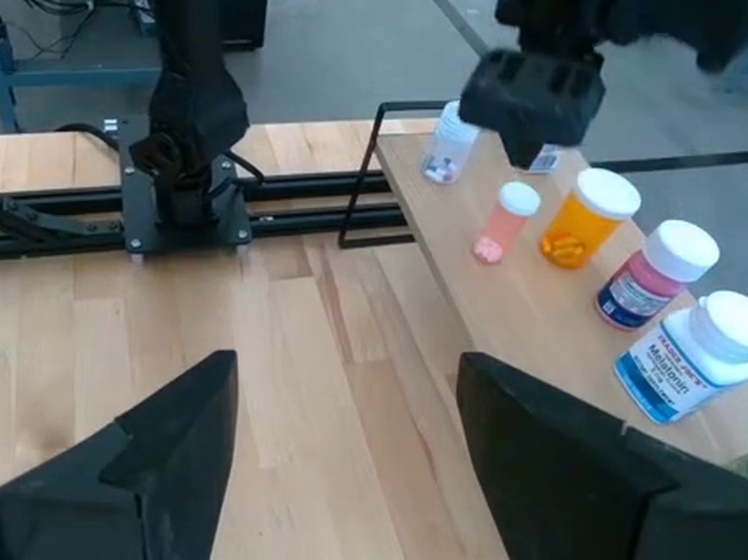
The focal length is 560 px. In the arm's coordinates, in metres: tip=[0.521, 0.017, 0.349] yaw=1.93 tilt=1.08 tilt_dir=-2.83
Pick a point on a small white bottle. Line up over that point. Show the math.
Small white bottle: at (450, 165)
Where the gripper would land: below the picture
Offset right in the picture ≈ 0.136 m
Offset up in the picture ≈ 0.324 m
Picture right, in the arm's axes = (cos(yaw), sin(yaw)) = (cos(1.93), sin(1.93)) = (-0.352, 0.936)
Picture up, in the arm's axes = (-sin(yaw), cos(yaw)) = (-0.936, -0.352)
Move = offset right * picture right + offset up * picture up = 0.136 * (-0.352, 0.936) + 0.324 * (-0.936, -0.352) = (-0.351, 0.013) m
New position = tip + move = (0.521, 0.017) + (-0.351, 0.013) = (0.170, 0.030) m
Length of the move = sqrt((-0.351)^2 + 0.013^2) = 0.351 m
Already lined up (within 0.02 m)? 0.351 >= 0.02, so no
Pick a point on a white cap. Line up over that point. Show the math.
White cap: at (681, 252)
Where the gripper would land: below the picture
Offset right in the picture ≈ 0.248 m
Offset up in the picture ≈ 0.190 m
Picture right, in the arm's axes = (cos(yaw), sin(yaw)) = (cos(1.93), sin(1.93)) = (-0.352, 0.936)
Picture up, in the arm's axes = (-sin(yaw), cos(yaw)) = (-0.936, -0.352)
Move = offset right * picture right + offset up * picture up = 0.248 * (-0.352, 0.936) + 0.190 * (-0.936, -0.352) = (-0.265, 0.165) m
New position = tip + move = (0.521, 0.017) + (-0.265, 0.165) = (0.256, 0.182) m
Length of the move = sqrt((-0.265)^2 + 0.165^2) = 0.312 m
Already lined up (within 0.02 m)? 0.312 >= 0.02, so no
